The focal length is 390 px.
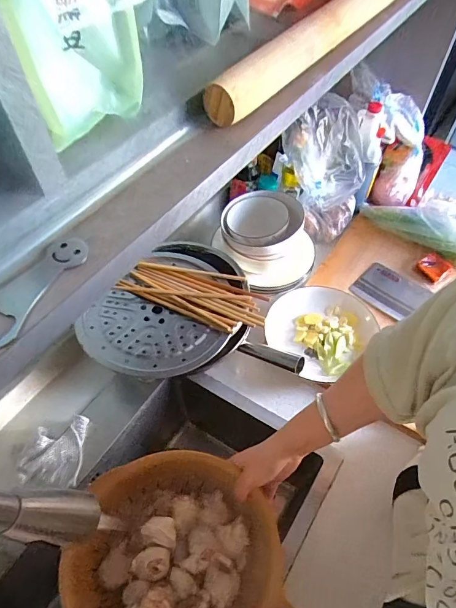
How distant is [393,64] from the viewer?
0.81m

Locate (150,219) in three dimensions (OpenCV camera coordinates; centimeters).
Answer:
(-4.6, -4.7, 24.9)

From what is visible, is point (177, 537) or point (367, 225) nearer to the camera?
point (177, 537)

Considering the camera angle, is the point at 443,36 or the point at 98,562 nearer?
the point at 98,562

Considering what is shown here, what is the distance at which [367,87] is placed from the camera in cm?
84.2

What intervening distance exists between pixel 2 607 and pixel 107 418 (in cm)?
31.3

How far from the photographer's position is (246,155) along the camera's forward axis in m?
0.30

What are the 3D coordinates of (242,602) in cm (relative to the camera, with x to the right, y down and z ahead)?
(1.7, 35.1, 40.2)

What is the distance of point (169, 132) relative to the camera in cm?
29.0

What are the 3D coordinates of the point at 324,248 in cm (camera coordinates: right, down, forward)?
(21.8, -11.2, 86.8)

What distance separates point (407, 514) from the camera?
41.2cm

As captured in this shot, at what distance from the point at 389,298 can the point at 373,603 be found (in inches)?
20.76

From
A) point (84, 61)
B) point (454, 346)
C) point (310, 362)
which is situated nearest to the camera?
point (84, 61)

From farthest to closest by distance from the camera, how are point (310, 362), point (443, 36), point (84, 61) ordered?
point (443, 36)
point (310, 362)
point (84, 61)

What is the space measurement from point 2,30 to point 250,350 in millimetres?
491

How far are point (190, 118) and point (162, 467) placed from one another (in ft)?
1.28

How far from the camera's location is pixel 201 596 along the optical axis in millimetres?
403

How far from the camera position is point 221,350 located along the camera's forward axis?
23.21 inches

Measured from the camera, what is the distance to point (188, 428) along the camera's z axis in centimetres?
82.7

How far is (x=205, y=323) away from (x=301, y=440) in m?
0.25

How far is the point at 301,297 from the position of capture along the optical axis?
72.8cm

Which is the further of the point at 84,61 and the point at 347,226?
the point at 347,226

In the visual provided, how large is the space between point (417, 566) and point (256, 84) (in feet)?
1.59
